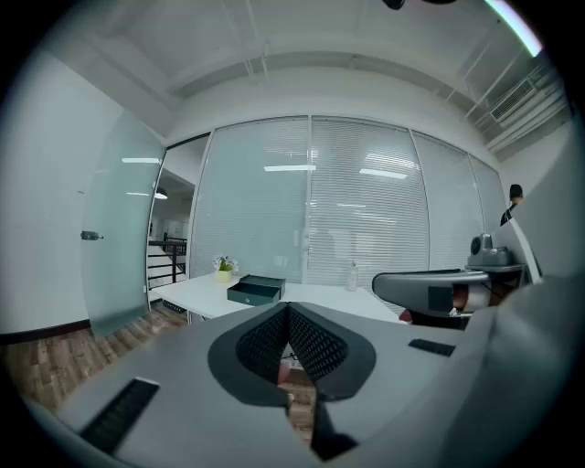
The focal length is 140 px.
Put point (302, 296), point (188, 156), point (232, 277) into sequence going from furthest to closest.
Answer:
point (188, 156) > point (232, 277) > point (302, 296)

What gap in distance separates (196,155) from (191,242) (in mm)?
1517

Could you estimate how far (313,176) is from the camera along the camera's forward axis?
1.135 meters

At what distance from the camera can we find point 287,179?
1.161 metres

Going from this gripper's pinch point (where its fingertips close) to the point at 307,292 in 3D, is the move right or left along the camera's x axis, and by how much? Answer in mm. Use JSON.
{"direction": "right", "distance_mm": 90}

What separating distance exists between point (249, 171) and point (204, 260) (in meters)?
0.973

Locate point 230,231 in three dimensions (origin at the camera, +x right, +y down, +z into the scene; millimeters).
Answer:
(-559, -23, 1187)

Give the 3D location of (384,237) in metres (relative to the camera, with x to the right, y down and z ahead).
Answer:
(0.756, 0.025, 1.016)

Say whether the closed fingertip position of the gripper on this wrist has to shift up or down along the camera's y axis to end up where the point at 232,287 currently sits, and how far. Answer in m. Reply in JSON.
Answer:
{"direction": "down", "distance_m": 0.232}

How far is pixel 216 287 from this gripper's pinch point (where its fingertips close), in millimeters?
870

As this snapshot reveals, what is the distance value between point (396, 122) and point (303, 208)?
1477 mm

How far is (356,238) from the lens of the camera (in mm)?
1045

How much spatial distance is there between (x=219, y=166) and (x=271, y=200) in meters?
0.729

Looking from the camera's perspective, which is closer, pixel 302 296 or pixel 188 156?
pixel 302 296

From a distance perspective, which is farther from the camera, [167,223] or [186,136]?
[167,223]

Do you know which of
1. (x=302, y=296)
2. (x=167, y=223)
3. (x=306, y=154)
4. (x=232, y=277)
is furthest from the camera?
(x=167, y=223)

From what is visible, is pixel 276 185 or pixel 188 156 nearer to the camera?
pixel 276 185

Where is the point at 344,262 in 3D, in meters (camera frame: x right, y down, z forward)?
(0.407, 0.226, 1.039)

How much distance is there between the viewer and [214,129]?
133.3 centimetres

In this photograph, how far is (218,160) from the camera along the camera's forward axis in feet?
4.228

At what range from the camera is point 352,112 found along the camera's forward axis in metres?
1.138

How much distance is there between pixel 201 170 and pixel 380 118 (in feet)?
6.795

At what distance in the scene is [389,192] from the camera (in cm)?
104.1

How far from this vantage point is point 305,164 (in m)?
1.152

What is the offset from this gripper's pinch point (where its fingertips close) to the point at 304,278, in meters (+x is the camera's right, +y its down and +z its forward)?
(0.089, 0.296, 0.946)

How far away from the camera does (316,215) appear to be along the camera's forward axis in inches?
43.33

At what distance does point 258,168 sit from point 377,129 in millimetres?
1320
